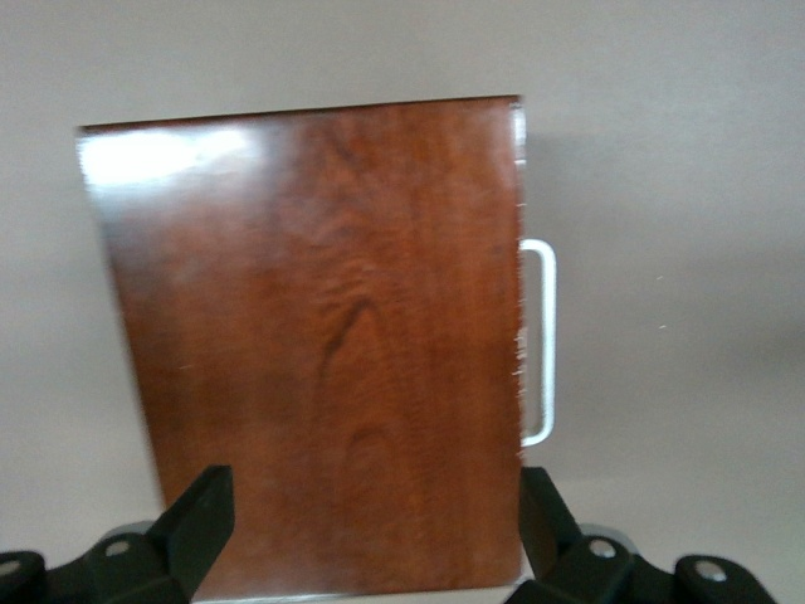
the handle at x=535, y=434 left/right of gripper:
right
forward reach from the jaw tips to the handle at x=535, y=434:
395 millimeters
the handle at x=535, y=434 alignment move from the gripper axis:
right by 160 millimeters / down by 121 millimeters
